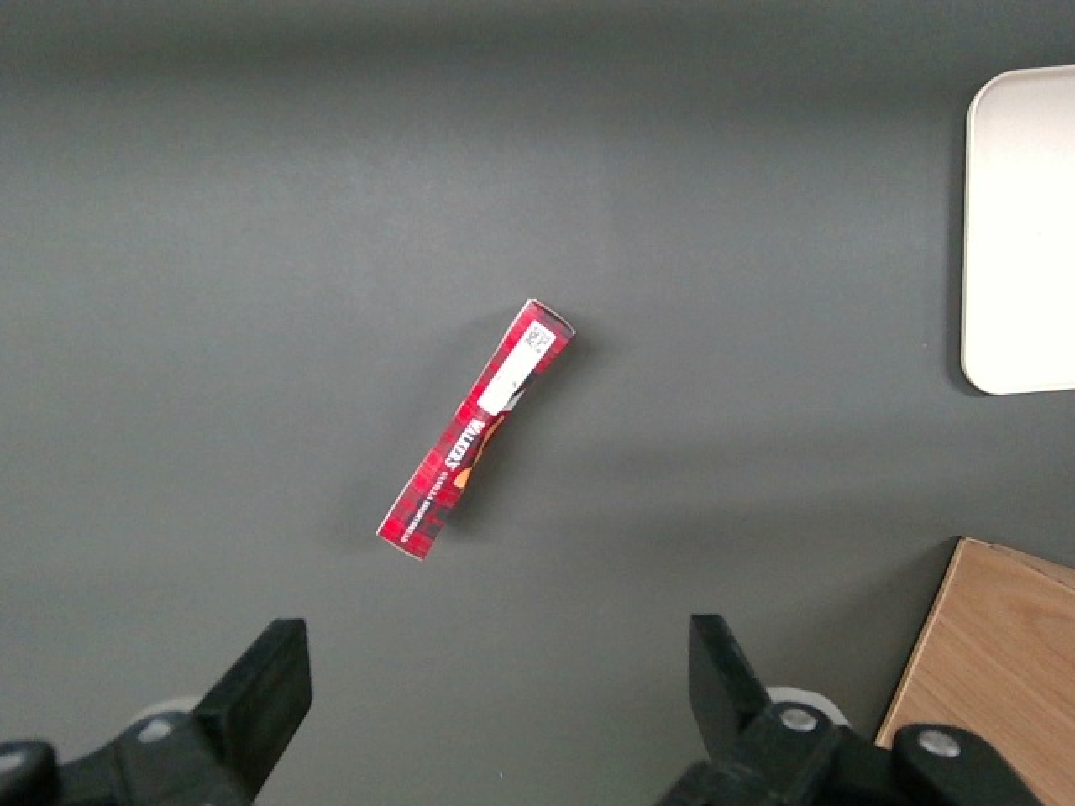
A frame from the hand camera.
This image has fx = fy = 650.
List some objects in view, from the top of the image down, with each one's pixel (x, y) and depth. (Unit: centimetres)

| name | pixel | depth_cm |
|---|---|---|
| white plastic tray | [1018, 323] | 56.0 |
| red plaid box | [536, 336] | 46.7 |

